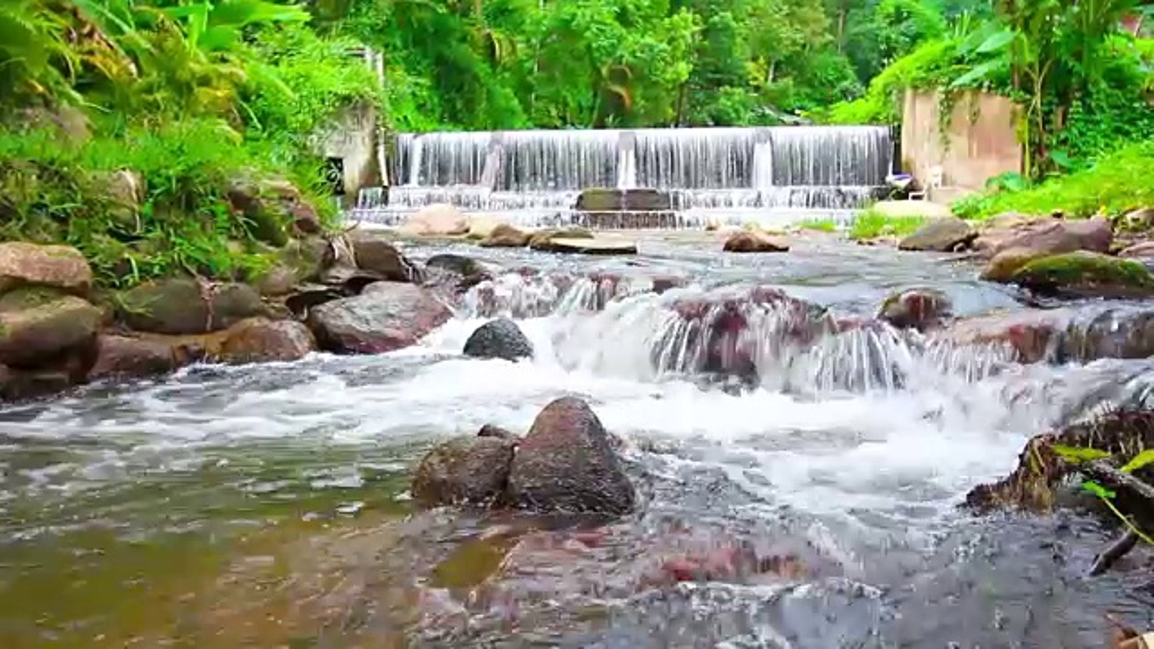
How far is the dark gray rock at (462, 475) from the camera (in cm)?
448.4
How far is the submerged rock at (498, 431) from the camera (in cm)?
489.5
